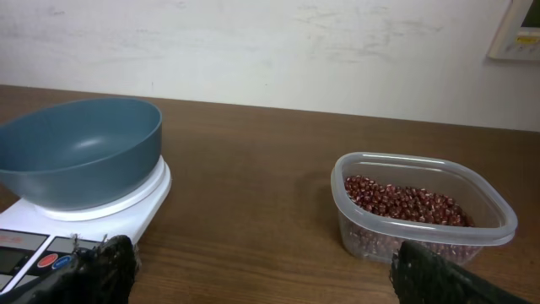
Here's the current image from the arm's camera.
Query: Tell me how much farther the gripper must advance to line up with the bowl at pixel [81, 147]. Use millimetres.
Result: 252 mm
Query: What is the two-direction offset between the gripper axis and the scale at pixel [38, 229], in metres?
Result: Left by 0.231 m / down by 0.113 m
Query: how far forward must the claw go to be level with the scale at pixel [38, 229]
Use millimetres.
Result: 142 mm
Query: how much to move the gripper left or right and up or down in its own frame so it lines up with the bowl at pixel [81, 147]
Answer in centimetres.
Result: Left by 24.5 cm / down by 7.1 cm
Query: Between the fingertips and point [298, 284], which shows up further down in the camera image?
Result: Point [298, 284]
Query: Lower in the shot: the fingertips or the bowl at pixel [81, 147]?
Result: The fingertips
